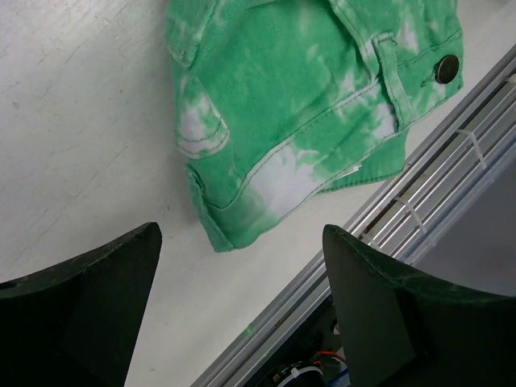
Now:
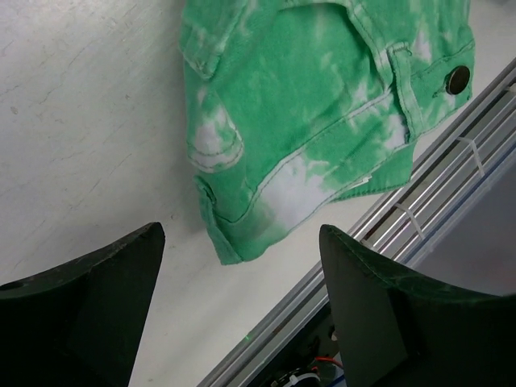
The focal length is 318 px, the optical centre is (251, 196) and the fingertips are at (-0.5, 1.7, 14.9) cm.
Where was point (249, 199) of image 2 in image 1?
[238, 186]
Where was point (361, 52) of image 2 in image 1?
[347, 43]
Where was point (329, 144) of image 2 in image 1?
[317, 134]
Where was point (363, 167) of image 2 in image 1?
[352, 156]
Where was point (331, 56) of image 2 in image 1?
[317, 48]
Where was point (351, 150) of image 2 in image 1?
[341, 139]
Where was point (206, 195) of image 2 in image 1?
[195, 181]
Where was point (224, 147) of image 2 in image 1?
[208, 133]
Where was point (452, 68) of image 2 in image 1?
[441, 58]
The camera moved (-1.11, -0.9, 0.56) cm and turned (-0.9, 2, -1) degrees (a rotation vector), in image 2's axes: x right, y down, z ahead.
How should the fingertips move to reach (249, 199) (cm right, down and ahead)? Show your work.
In image 1: (238, 186)
Lens distortion: small
Without the rotation = (238, 186) rotated by (0.9, -2, 1) degrees = (227, 181)
Shift in x = 227 - 249 = -22 px
Pixels from centre = 227 - 251 = -24 px
Depth = (focal length × move right - pixels from centre × move ahead) / shift = (318 × (-1.11) - (-24) × 0.56) / (-22) = (-352.98 - (-13.44)) / (-22) = -339.54 / (-22) = 15.4 cm
Right of the camera = (x - centre x) × depth / focal length = (249 - 251) × 15.4 / 318 = -0.1 cm
Down from the camera = (y - centre y) × depth / focal length = (199 - 196) × 15.4 / 318 = 0.1 cm
From the fingertips = (right, down, depth) - fingertips = (-0.1, 0.1, 15.4) - (-0.5, 1.7, 14.9) = (0.4, -1.6, 0.5) cm
Would closing now pinch that exact spot? no
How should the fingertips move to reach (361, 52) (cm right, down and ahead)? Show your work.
In image 1: (347, 43)
Lens distortion: small
Without the rotation = (347, 43) rotated by (0.9, -2, 1) degrees = (338, 40)
Shift in x = 338 - 361 = -23 px
Pixels from centre = 338 - 251 = 87 px
Depth = (focal length × move right - pixels from centre × move ahead) / shift = (318 × (-1.11) - 87 × 0.56) / (-23) = (-352.98 - 48.72) / (-23) = -401.7 / (-23) = 17.5 cm
Right of the camera ≈ 6.1 cm
Down from the camera ≈ -8.1 cm
From the fingertips = (right, down, depth) - fingertips = (6.1, -8.1, 17.5) - (-0.5, 1.7, 14.9) = (6.6, -9.8, 2.6) cm
Would closing now pinch that exact spot? no
